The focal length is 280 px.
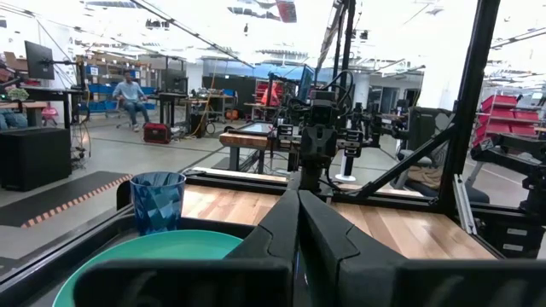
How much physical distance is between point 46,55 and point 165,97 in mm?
1936

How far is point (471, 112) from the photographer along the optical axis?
0.661m

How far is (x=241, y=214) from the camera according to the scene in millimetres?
630

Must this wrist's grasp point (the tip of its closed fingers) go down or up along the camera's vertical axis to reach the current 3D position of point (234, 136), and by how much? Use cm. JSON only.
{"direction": "up", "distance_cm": 14.0}

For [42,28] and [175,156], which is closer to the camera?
[175,156]

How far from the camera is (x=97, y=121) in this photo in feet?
17.708

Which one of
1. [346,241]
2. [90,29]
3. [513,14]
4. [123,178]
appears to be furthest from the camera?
[90,29]

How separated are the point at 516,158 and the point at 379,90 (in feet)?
14.881

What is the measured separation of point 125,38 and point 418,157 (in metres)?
6.025

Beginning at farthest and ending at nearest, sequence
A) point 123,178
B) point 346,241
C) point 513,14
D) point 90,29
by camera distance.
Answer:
point 90,29
point 513,14
point 123,178
point 346,241

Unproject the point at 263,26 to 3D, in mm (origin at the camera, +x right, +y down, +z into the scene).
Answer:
(-209, -2364, 5008)

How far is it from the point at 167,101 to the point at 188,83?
2.051ft

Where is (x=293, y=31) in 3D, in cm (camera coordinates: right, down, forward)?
(33.2, -225.1, 496.6)

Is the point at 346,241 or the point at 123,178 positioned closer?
the point at 346,241

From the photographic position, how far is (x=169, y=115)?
5263mm

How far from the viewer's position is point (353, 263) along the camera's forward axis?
56 millimetres

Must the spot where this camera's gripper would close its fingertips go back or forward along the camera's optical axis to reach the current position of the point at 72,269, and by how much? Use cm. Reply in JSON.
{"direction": "forward", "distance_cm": 28.6}

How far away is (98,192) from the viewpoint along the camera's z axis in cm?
269.8

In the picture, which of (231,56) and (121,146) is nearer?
(121,146)

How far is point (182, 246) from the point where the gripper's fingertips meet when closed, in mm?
388

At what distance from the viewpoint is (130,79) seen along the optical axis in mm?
5169

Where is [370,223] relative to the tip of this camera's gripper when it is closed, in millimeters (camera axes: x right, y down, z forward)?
(210, 137, 523)

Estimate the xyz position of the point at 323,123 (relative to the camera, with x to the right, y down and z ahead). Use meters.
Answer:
(0.107, -0.071, 0.603)

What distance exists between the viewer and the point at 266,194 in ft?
2.511

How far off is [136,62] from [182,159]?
252.1cm

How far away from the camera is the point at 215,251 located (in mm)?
434

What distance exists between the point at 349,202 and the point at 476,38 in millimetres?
494
